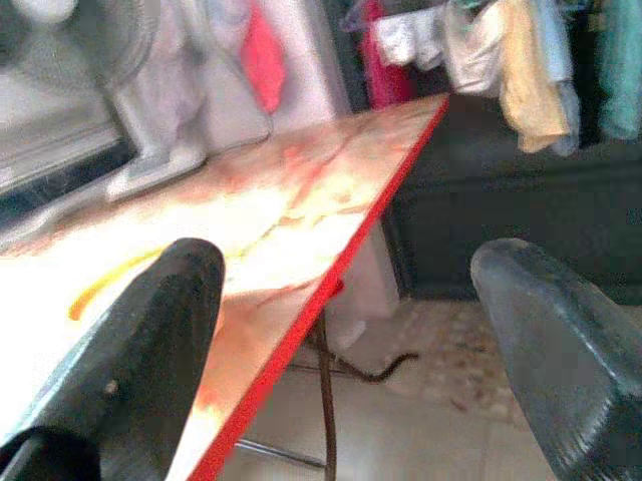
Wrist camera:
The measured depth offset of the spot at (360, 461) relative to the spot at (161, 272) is 79.2 centimetres.
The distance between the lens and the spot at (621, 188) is 86.9 centimetres.
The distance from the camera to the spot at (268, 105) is 100.9 centimetres.
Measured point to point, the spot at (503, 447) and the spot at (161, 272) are 95.5 centimetres apart.
